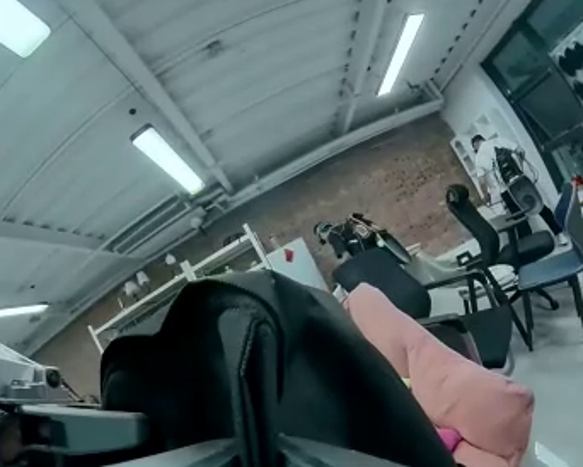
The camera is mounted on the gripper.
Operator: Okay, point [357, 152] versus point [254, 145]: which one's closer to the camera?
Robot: Point [254, 145].
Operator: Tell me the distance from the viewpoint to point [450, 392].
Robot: 1.8 ft.
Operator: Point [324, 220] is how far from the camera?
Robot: 14.1 ft.
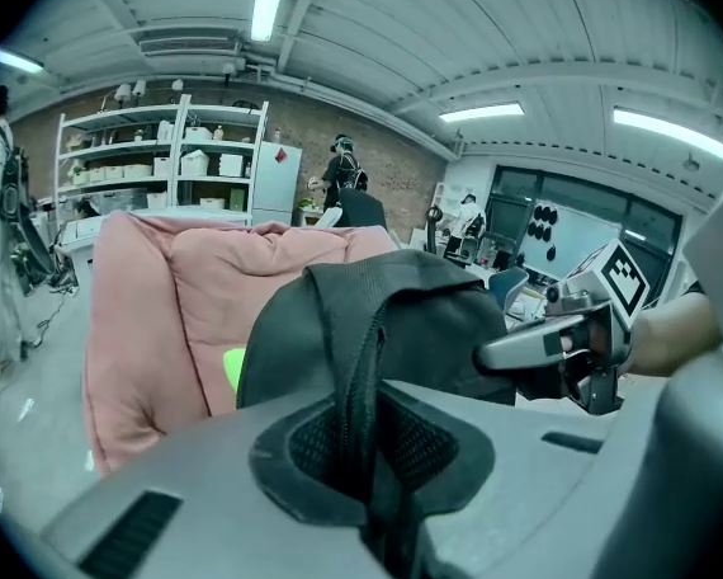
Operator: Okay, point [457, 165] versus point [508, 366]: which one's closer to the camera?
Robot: Point [508, 366].
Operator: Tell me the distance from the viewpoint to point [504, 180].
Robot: 10.4 ft.
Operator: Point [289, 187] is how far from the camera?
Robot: 7.8 ft.
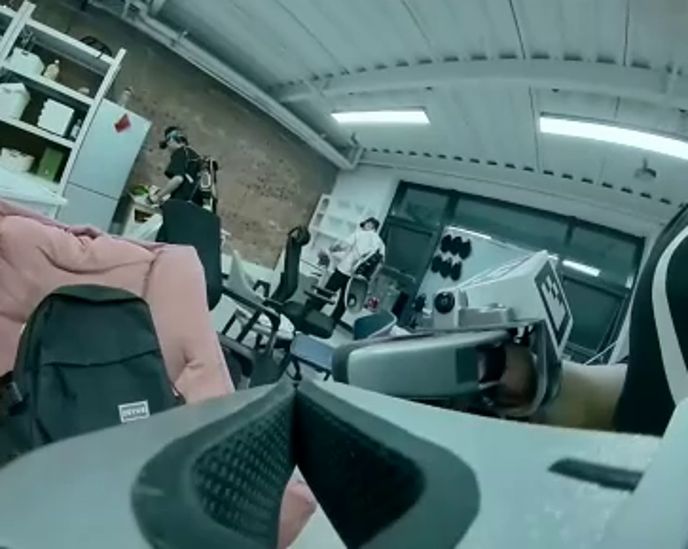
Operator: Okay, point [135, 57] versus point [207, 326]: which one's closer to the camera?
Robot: Point [207, 326].
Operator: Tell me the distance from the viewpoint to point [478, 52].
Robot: 6.4 ft.
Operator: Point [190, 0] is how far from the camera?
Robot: 6.4 ft.
